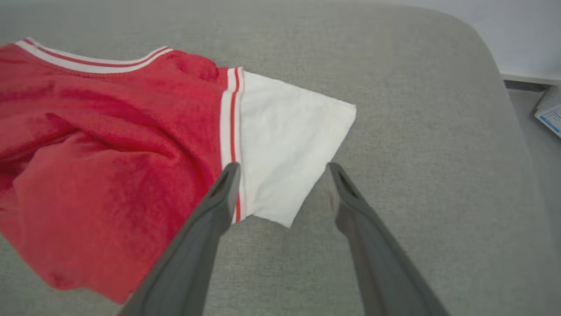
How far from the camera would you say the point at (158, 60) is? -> Around 21.1 cm.
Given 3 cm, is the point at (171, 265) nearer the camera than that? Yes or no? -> No.
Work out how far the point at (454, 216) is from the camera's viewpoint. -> Around 19.0 cm.
